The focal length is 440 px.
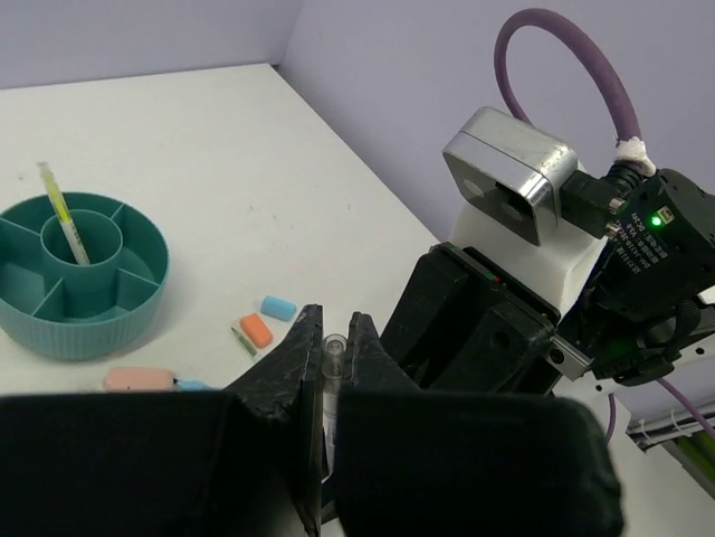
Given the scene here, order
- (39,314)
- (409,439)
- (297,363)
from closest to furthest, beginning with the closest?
1. (409,439)
2. (297,363)
3. (39,314)

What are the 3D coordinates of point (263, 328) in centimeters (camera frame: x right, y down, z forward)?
(-11.4, 6.7, 52.8)

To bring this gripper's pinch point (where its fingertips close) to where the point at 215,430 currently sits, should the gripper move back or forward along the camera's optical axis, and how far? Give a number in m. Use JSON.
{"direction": "back", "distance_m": 0.111}

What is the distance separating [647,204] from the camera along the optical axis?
0.193 meters

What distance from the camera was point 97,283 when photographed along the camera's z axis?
39.4 centimetres

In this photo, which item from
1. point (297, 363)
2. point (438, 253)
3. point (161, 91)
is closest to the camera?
point (297, 363)

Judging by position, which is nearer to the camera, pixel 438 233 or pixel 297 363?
pixel 297 363

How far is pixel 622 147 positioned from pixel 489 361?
86mm

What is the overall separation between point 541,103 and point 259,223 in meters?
0.466

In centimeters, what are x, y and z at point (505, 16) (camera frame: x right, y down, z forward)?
(22.2, -38.3, 65.0)

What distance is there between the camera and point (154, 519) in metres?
0.029

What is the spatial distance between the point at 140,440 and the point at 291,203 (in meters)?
0.681

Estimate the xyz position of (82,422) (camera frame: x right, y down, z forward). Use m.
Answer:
(-0.021, 0.011, 0.033)

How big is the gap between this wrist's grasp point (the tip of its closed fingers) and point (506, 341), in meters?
0.062

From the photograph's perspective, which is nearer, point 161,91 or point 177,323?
point 177,323

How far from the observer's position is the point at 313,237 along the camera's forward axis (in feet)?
2.214

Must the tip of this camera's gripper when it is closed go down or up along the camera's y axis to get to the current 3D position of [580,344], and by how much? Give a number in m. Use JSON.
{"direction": "down", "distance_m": 0.022}

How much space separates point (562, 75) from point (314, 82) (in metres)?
0.479

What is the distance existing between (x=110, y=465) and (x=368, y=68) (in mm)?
879

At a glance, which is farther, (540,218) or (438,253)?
(438,253)

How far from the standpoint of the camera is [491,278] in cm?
17.5

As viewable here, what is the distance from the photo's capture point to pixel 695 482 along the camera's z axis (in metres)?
0.780

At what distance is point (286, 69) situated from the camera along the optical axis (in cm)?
92.9

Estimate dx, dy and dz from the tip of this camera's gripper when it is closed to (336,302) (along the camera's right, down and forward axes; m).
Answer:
(-0.023, 0.026, 0.476)

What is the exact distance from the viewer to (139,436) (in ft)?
0.105

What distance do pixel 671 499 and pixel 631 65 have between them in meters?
0.692

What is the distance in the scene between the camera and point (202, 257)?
1.848ft
